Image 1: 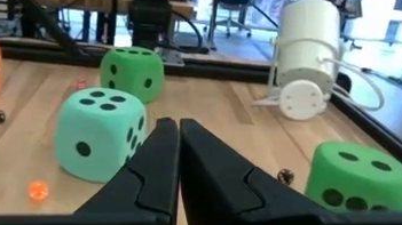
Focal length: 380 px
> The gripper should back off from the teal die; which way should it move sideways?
right
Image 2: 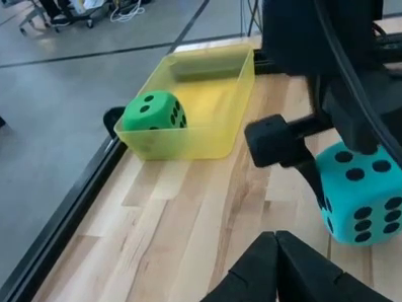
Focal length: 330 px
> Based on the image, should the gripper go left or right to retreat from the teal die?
left
